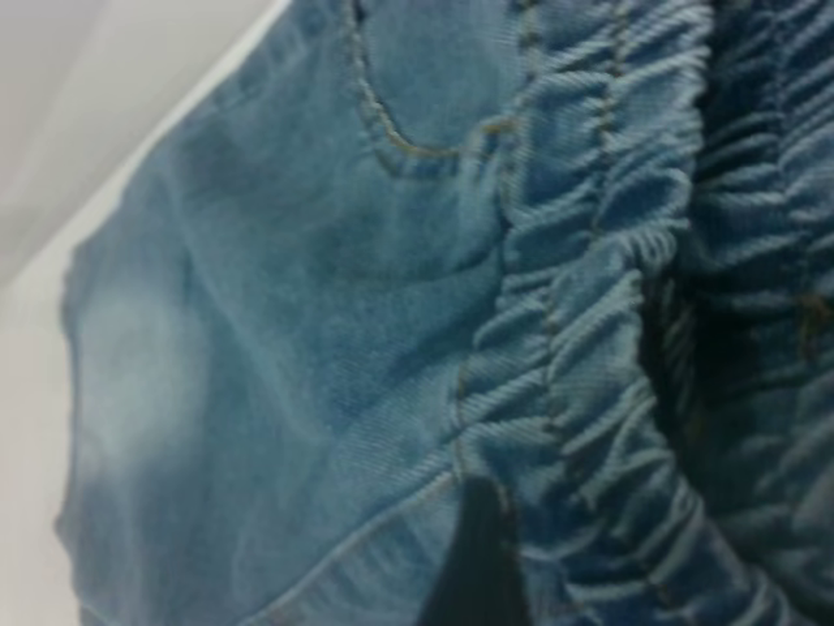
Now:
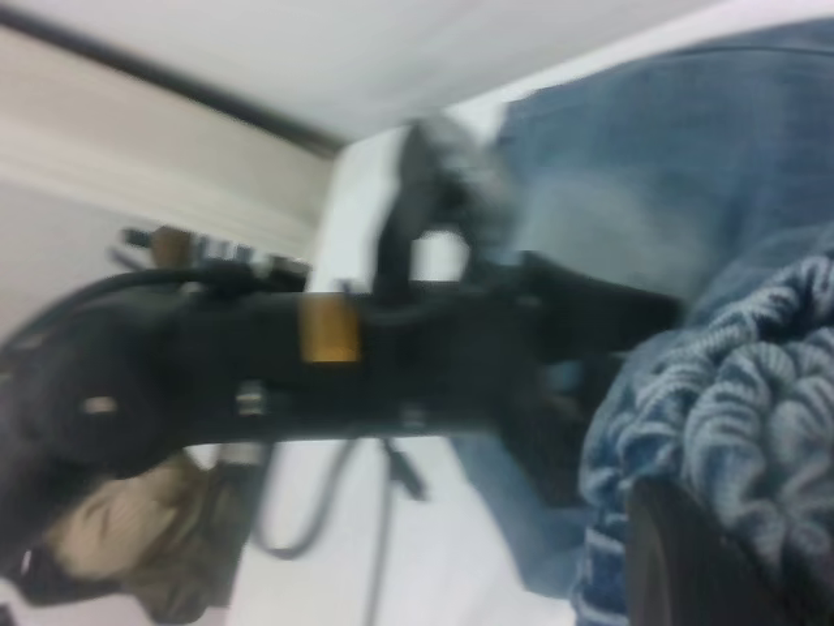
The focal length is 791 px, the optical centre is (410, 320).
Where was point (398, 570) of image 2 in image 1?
out of view
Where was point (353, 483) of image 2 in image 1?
out of view
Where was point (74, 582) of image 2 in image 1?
out of view
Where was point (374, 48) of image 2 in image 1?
out of view
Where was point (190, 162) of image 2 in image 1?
out of view
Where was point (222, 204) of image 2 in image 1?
out of view
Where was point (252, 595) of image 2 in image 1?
out of view
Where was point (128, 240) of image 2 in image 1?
out of view
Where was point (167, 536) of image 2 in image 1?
out of view
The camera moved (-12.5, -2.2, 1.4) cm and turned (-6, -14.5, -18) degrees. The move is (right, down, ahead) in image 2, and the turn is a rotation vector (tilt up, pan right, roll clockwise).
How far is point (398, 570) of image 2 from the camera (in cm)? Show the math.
Same point in image 1: out of view, so can't triangulate
Depth ~ 56.8 cm
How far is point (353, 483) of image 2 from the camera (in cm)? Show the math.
Same point in image 1: out of view, so can't triangulate
Depth ~ 67.0 cm
